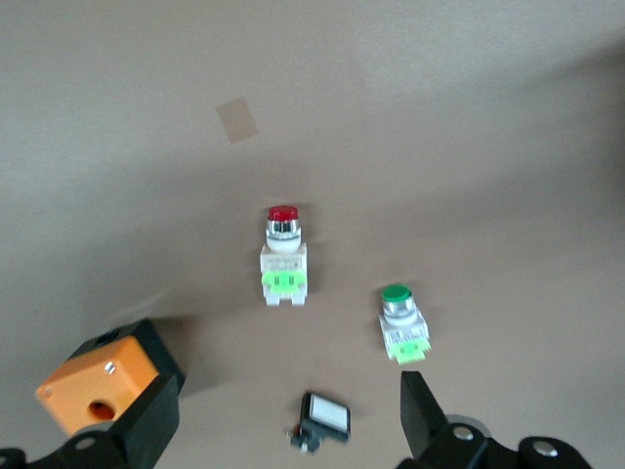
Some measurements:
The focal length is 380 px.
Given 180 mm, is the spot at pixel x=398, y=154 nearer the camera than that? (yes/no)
No.

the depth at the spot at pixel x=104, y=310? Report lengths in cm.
About 34.0 cm from the camera.

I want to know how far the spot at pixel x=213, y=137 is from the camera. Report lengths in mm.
Approximately 295 mm.

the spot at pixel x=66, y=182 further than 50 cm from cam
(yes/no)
No.

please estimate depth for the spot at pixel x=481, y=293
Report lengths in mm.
Approximately 345 mm.

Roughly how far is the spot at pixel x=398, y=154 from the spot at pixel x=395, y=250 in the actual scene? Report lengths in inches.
About 3.2 in.

